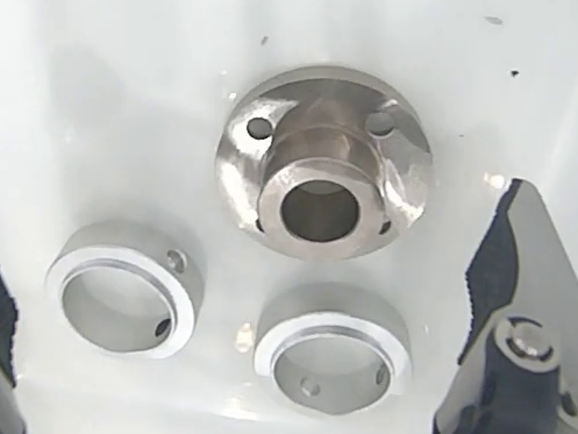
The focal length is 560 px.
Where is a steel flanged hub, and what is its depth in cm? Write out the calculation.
Location: (323, 187)
Opposite edges: (216, 163), (430, 163)
Apparent size = 430 - 216 = 214 px
Real size ≈ 5.3 cm
Depth = focal length · real size / apparent size = 560 · 5.3 / 214 = 13.9 cm
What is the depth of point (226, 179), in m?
0.149
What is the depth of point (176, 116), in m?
0.155
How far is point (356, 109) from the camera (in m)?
0.133
